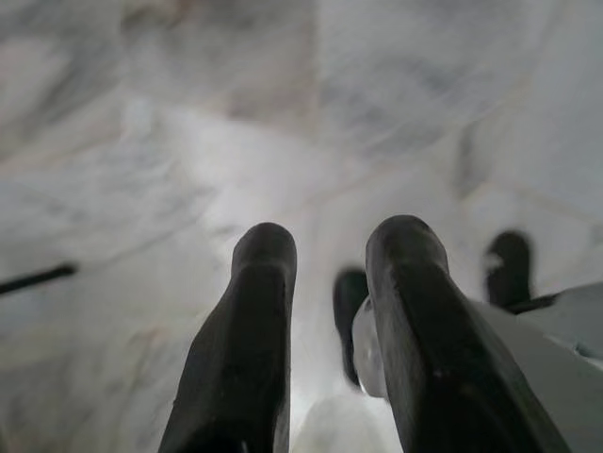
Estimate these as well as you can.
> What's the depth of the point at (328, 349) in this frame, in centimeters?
about 61.5 centimeters
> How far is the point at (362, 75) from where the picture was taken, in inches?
about 22.8 inches
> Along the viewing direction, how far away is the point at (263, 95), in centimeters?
about 58.8 centimeters
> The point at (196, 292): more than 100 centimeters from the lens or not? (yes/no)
no
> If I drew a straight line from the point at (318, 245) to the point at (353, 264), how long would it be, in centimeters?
about 6.3 centimeters
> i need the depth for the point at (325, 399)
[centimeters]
about 62.4 centimeters
